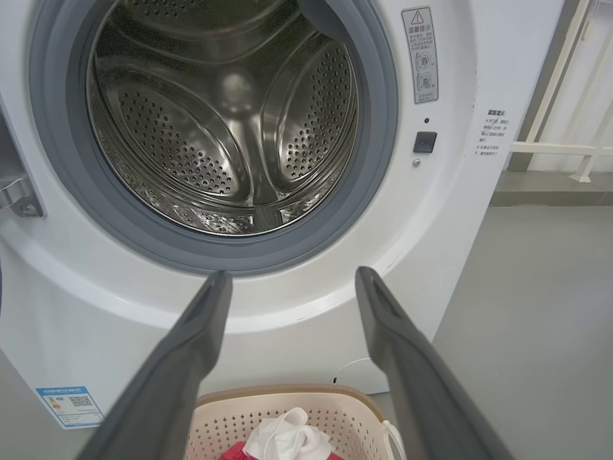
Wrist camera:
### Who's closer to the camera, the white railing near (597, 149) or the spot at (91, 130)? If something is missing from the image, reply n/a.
The spot at (91, 130).

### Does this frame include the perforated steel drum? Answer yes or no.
Yes.

